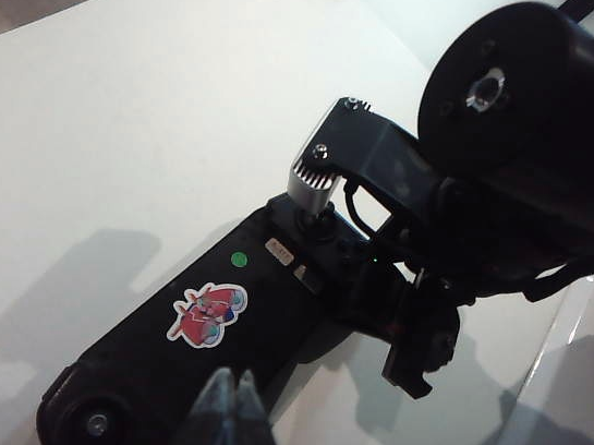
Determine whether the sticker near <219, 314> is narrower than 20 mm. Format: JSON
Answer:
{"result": false}
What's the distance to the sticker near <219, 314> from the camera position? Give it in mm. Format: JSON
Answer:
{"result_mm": 283}
